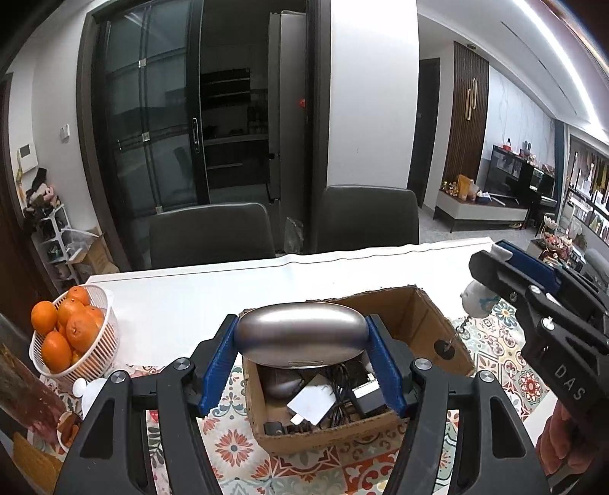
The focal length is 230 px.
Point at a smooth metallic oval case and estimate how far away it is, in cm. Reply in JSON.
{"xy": [288, 334], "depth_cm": 9.2}
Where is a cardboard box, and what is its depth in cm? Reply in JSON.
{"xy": [413, 320], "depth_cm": 29.8}
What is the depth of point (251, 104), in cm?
257.7
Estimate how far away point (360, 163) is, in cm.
130.8
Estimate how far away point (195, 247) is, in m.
0.602
